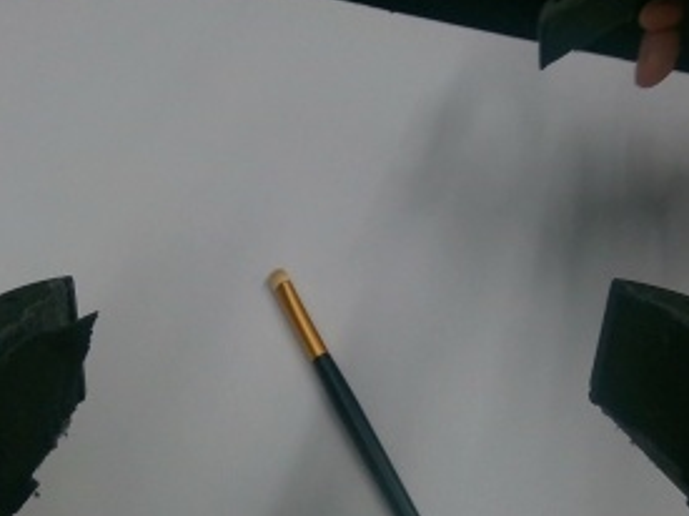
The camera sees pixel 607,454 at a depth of 20 cm.
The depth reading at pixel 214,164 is 27 cm.
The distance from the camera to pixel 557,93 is 34 cm.
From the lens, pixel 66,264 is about 22 cm away.
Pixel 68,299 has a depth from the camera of 8 cm.
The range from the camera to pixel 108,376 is 19 cm.
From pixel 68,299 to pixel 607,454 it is 19 cm.
